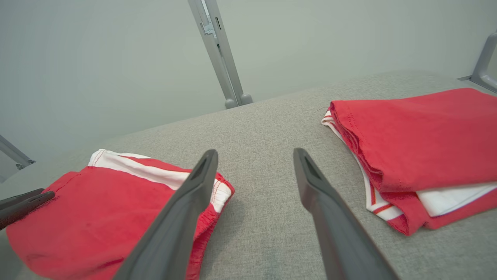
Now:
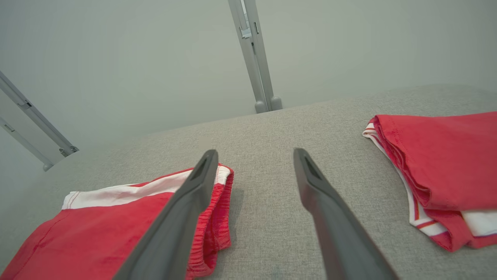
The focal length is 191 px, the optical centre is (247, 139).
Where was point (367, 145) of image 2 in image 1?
[325, 133]
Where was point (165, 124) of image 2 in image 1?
[131, 129]
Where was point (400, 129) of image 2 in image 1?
[354, 114]
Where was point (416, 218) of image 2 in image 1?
[373, 203]
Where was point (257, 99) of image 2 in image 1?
[226, 97]
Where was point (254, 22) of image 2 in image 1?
[215, 17]
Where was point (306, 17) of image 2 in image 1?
[268, 11]
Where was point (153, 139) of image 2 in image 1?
[110, 144]
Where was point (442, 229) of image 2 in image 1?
[398, 212]
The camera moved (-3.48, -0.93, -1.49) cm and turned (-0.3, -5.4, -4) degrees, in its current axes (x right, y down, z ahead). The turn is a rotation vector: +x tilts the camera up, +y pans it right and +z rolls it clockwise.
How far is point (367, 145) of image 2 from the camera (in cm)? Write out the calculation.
Same point in image 1: (325, 133)
Lens distortion: small
Corrected for the turn = (325, 133) rotated by (0.3, 5.4, 4) degrees = (347, 138)
Disparity in x = 347 - 367 = -20 px
Pixels from centre = 347 - 247 = 100 px
Depth = (focal length * move right - pixels from centre * move ahead) / disparity = (191 * (-3.48) - 100 * (-1.49)) / (-20) = (-664.68 - (-149)) / (-20) = -515.68 / (-20) = 25.8 cm
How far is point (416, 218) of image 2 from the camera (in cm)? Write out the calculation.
Same point in image 1: (373, 203)
Lens distortion: too large to triangulate
Depth ~ 17.2 cm
